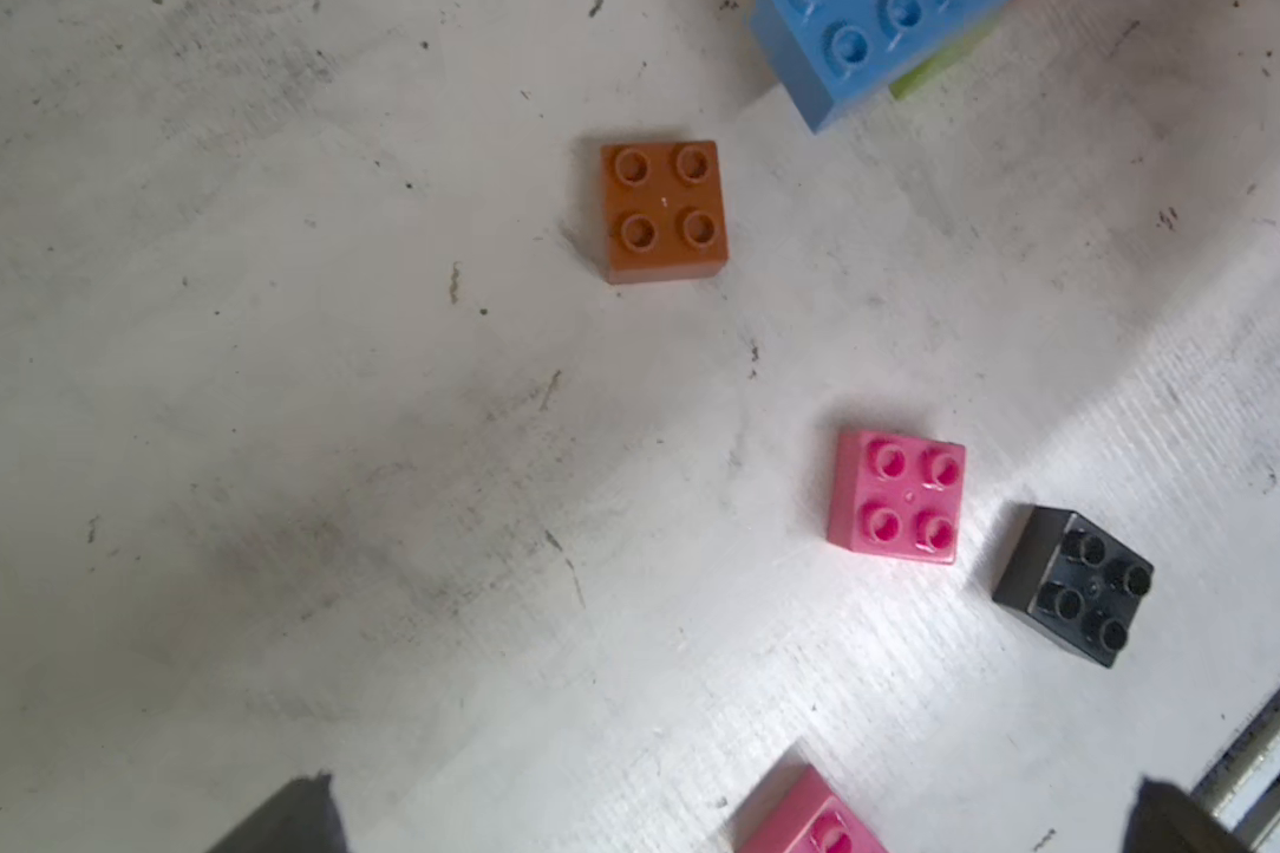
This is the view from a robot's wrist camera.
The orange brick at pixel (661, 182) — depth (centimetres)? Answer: 20.8 centimetres or so.
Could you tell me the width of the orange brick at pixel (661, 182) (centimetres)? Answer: Around 3.1 centimetres across.
